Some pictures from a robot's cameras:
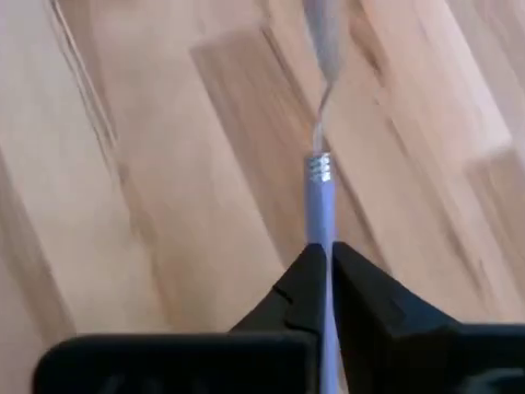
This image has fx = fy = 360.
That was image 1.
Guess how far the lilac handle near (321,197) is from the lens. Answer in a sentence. It's roughly 15.7 cm from the lens.
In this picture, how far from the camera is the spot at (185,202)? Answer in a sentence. It's about 15.6 cm away.
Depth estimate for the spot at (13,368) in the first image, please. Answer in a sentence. The spot at (13,368) in the first image sits about 14.7 cm away.
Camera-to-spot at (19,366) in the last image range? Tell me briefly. Around 14.7 cm.
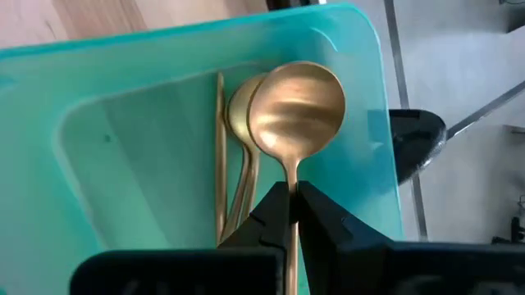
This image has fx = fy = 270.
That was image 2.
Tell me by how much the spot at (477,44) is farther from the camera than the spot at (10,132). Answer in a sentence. The spot at (477,44) is farther by 188.2 cm.
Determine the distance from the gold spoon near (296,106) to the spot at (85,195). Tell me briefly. Around 9.9 cm.
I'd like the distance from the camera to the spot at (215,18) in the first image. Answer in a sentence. The camera is 16.4 cm from the spot at (215,18) in the first image.
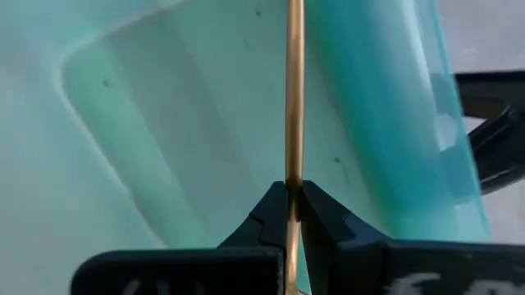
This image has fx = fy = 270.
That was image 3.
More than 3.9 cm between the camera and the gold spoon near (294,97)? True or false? True
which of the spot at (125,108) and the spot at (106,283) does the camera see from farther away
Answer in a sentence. I think the spot at (125,108).
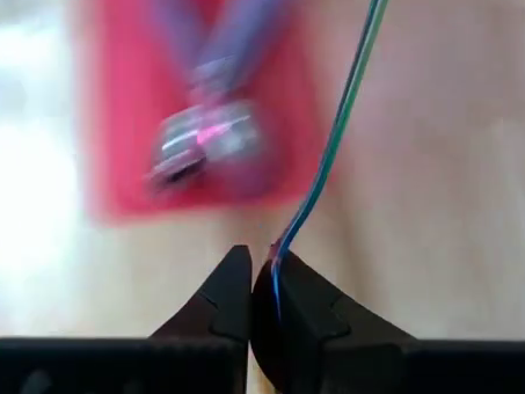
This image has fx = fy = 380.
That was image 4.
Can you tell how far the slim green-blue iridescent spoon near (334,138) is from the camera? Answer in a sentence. The slim green-blue iridescent spoon near (334,138) sits about 22.6 cm away.
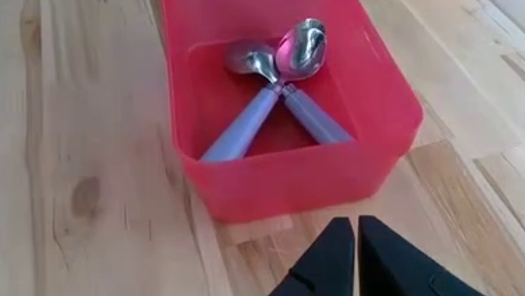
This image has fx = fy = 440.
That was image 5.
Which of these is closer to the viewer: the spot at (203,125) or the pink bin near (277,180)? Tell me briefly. The pink bin near (277,180), I think.
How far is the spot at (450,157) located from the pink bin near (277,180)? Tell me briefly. Looks like 13.5 cm.
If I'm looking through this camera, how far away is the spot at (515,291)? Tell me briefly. About 22.3 cm.
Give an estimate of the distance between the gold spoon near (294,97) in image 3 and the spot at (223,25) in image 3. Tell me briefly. Roughly 5.2 cm.
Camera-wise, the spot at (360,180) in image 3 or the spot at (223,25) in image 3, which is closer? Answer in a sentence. The spot at (223,25) in image 3 sits closer.
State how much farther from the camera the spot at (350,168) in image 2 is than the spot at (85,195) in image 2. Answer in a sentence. That's about 2.1 cm.
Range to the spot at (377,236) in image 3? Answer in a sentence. I'd say 6.2 cm.
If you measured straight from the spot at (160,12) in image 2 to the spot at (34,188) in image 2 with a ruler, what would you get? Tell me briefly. 9.3 cm or so.
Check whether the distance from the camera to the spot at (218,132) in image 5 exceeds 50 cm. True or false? False
